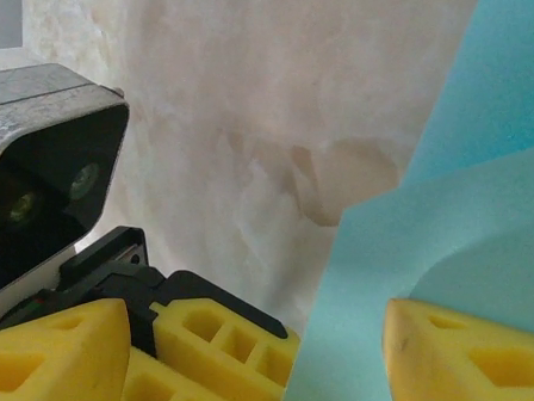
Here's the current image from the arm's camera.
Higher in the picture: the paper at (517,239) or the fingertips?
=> the paper at (517,239)
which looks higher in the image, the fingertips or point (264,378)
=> the fingertips
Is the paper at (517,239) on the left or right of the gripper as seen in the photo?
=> right
